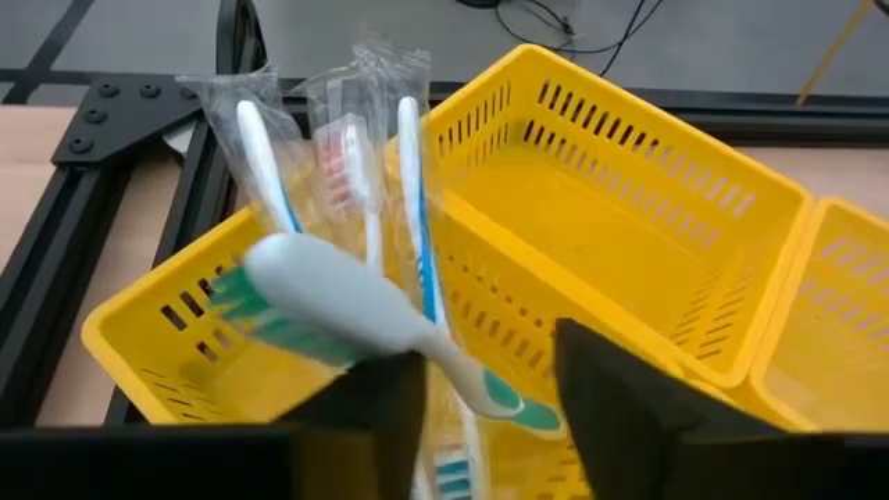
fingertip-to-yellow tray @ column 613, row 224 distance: 0.16 meters
